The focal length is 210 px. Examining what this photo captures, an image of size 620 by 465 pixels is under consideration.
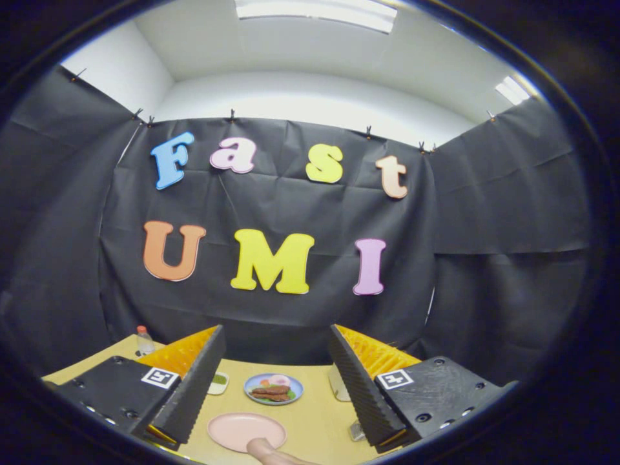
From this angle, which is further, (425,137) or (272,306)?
(425,137)

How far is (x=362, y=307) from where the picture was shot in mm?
913

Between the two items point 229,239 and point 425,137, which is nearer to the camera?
point 229,239

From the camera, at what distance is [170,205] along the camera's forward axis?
2.643 ft

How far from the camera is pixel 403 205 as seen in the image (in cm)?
103.9

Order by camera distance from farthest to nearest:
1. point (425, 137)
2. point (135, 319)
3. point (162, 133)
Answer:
point (425, 137)
point (162, 133)
point (135, 319)

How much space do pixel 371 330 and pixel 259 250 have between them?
71.4cm

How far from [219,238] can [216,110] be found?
939mm

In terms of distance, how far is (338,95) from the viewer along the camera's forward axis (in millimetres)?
1169

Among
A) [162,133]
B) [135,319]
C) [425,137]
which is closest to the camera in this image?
[135,319]

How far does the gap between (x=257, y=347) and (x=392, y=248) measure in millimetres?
837

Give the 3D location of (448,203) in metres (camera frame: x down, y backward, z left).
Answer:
(-0.187, -0.973, -0.792)

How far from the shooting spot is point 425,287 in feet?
3.170

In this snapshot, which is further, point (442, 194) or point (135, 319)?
point (442, 194)

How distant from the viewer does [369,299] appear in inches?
36.55

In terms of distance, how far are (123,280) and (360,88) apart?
84.39 inches

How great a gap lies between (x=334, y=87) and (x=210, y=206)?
1.350 m

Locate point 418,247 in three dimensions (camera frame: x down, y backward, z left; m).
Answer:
(0.088, -0.995, -0.577)

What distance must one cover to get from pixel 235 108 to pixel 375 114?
939 millimetres

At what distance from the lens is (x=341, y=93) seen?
1.183 m

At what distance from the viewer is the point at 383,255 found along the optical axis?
976mm

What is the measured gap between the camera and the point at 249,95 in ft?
3.451

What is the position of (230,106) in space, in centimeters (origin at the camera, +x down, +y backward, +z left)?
(-92.5, -100.6, 46.5)
